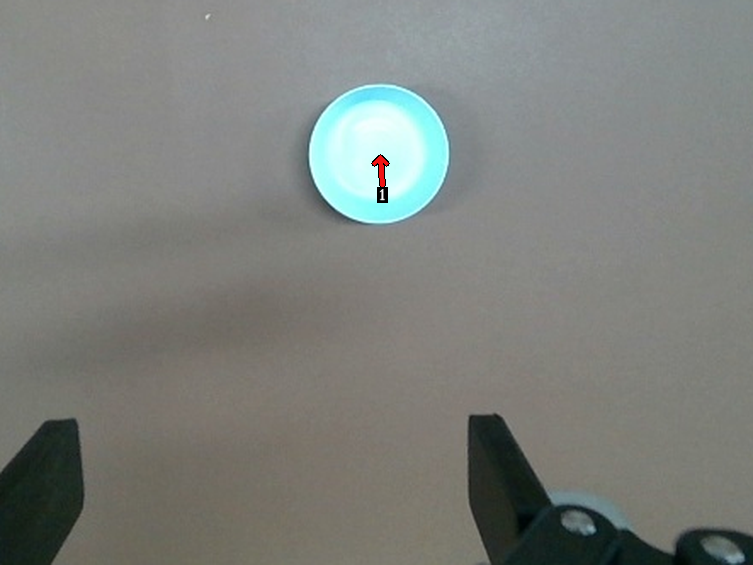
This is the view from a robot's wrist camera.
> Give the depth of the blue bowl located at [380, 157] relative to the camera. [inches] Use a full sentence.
The range from the camera to the blue bowl located at [380, 157] is 23.3 inches.
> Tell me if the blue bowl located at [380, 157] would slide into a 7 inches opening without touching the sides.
Yep.
